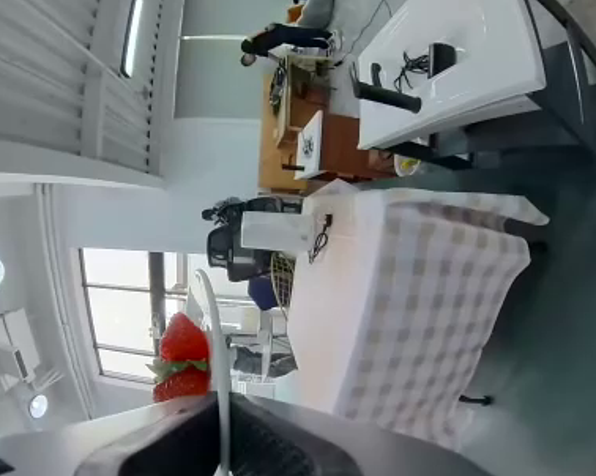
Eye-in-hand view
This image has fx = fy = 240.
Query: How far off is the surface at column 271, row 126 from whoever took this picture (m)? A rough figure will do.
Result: 4.04 metres
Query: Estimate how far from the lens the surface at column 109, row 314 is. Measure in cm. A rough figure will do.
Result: 383 centimetres
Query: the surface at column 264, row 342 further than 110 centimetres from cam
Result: yes
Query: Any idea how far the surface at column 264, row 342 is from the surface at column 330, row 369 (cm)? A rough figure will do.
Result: 121 centimetres
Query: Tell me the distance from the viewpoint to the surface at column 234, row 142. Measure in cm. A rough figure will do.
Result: 398 centimetres
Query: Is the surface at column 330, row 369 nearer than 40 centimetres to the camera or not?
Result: no
